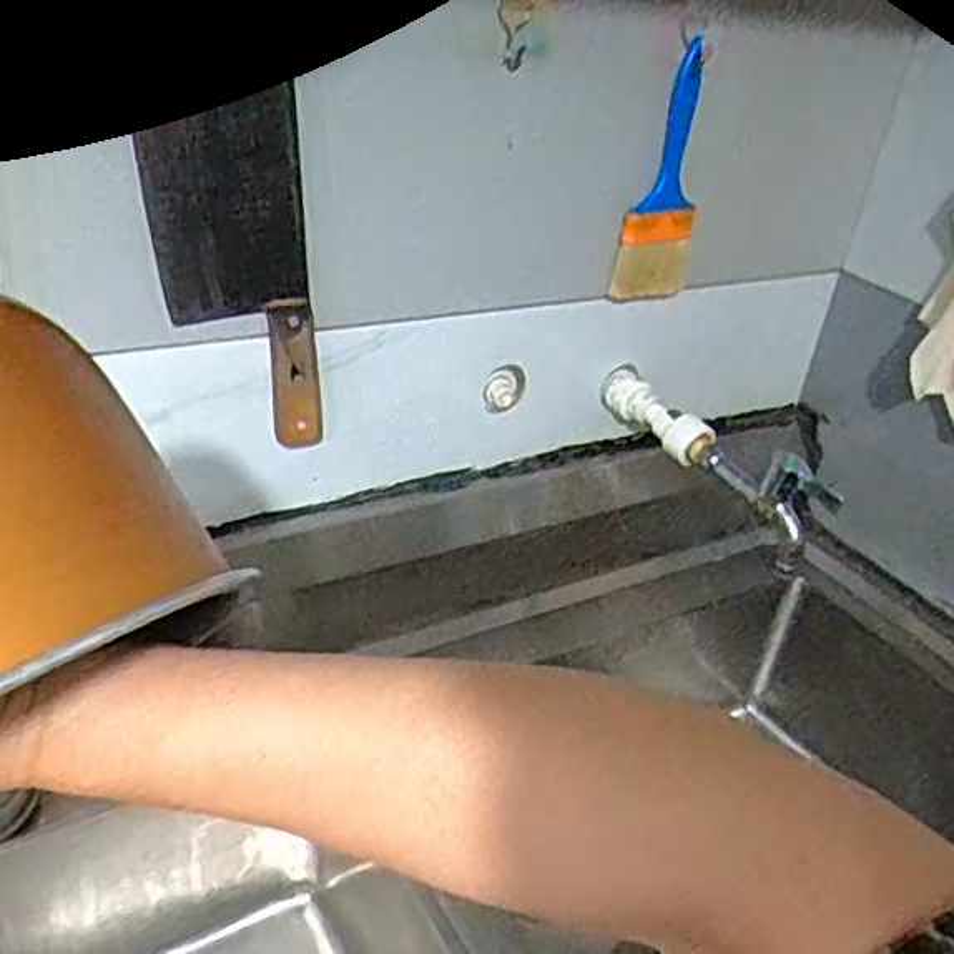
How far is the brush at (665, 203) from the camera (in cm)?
78.8
